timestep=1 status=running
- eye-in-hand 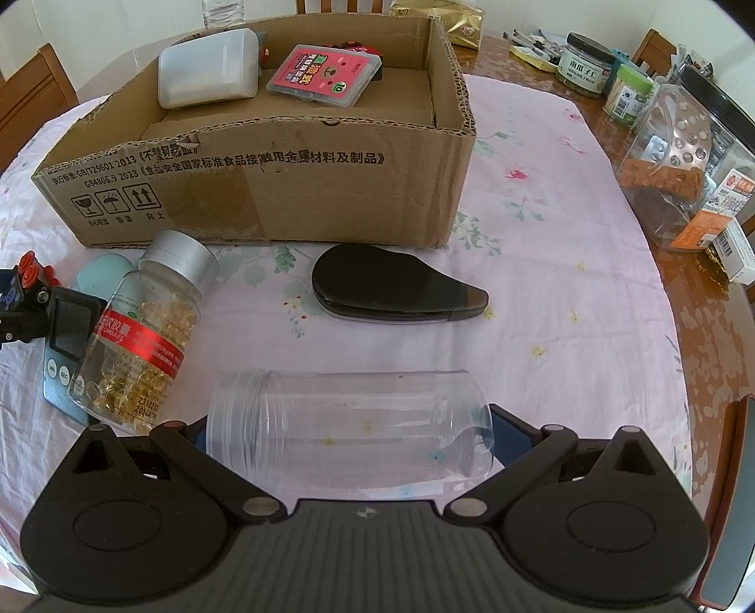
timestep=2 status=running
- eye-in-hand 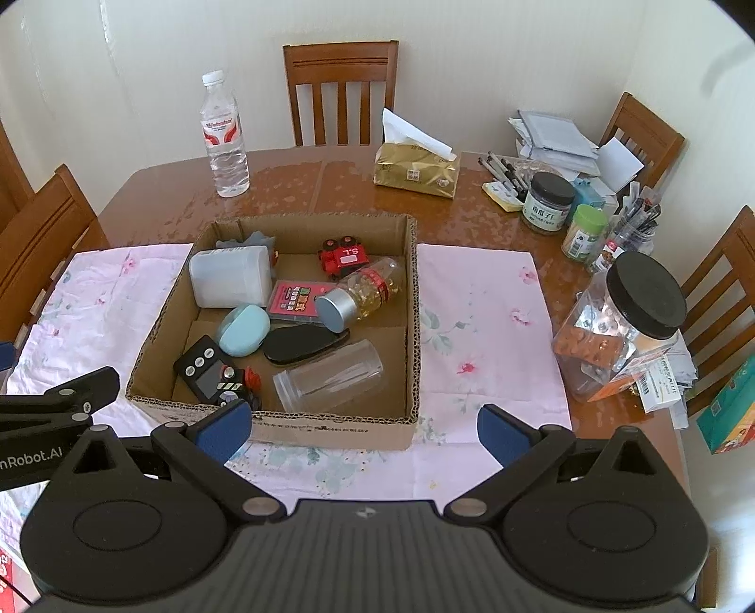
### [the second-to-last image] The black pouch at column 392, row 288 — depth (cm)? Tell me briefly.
The depth is 16.4cm.

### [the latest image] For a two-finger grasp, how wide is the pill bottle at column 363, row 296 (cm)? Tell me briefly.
I'd say 4.2cm.

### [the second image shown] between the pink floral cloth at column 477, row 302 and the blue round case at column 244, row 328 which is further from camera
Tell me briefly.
Looks like the pink floral cloth.

